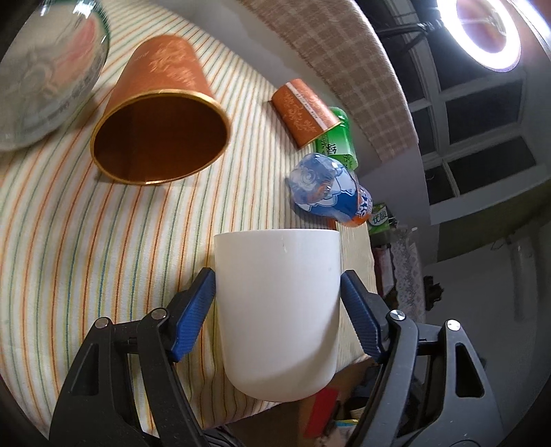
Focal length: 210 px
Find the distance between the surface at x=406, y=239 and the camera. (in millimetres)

about 975 mm

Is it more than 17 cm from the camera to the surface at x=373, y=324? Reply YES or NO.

NO

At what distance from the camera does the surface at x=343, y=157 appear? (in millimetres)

about 296 mm

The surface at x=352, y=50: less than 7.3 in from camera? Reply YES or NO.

NO

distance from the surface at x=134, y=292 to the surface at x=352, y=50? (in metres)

about 0.408 m

